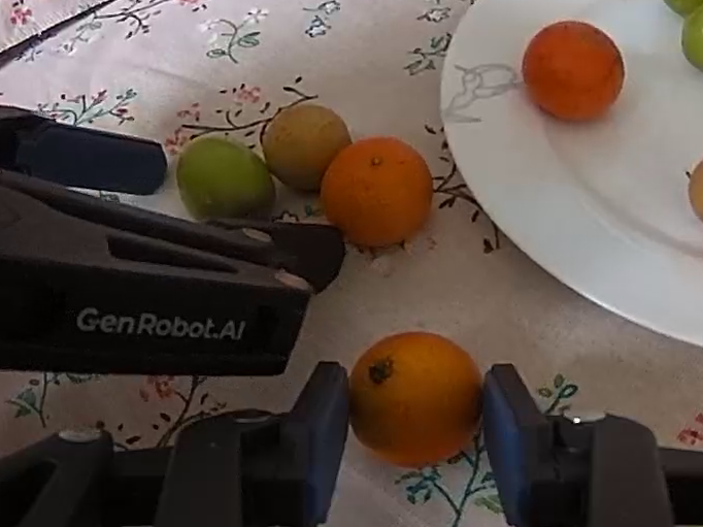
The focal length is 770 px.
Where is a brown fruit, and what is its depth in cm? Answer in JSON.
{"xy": [307, 145], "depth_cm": 22.7}
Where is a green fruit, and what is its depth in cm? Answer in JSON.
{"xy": [223, 176], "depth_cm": 22.0}
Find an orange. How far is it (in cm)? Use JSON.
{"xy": [376, 188], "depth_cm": 20.7}
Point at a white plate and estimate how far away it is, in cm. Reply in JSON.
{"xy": [639, 277], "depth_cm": 18.6}
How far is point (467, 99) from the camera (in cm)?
23.6
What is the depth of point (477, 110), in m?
0.233
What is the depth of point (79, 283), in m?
0.109
